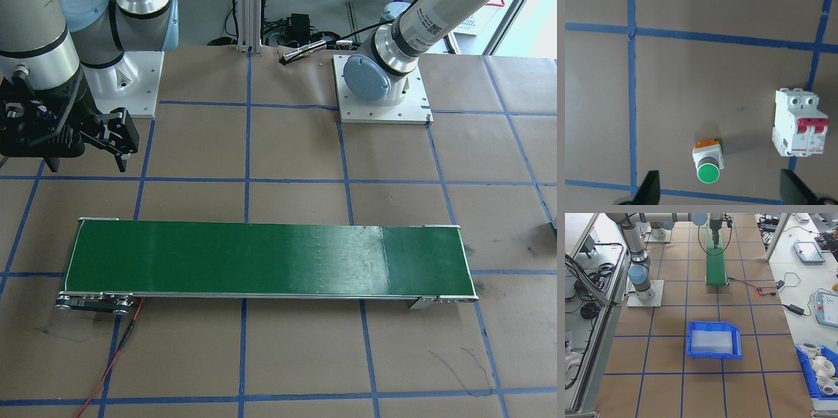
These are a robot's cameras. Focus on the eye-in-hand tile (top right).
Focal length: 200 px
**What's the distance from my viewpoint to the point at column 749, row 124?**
27.8 cm

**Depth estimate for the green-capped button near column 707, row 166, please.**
22.9 cm

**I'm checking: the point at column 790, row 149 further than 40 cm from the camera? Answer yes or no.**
no

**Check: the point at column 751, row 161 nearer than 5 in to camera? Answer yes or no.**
no

